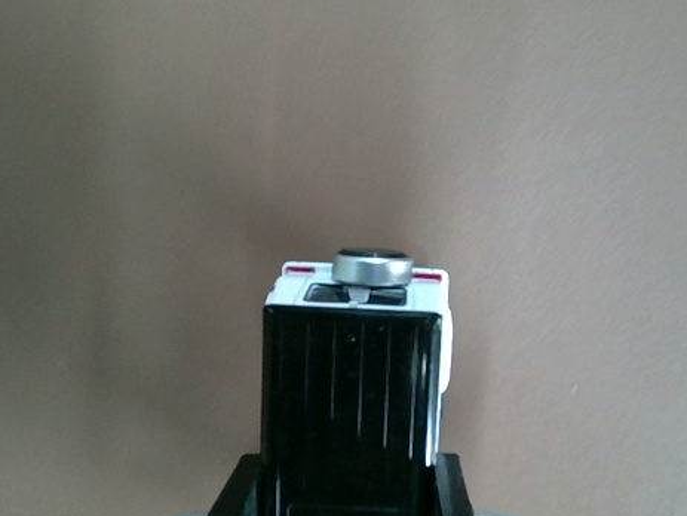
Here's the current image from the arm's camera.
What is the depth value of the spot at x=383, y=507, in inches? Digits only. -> 5.1
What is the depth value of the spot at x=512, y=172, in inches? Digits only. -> 7.4
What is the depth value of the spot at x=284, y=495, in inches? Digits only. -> 5.3
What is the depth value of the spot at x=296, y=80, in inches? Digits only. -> 7.6
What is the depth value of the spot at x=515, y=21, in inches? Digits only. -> 7.2
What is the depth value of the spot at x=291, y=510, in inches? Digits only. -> 5.2
